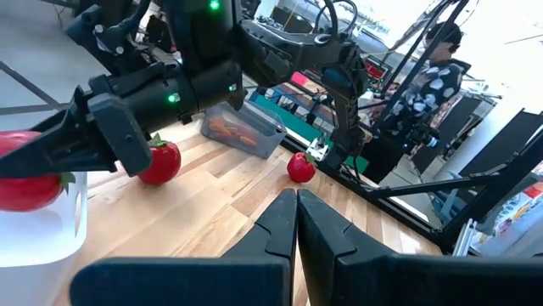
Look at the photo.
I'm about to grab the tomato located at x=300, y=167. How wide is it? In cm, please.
Approximately 6.4 cm

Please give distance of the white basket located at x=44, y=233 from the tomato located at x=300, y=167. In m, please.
Approximately 0.462 m

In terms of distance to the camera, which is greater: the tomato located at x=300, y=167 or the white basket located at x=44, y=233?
The tomato

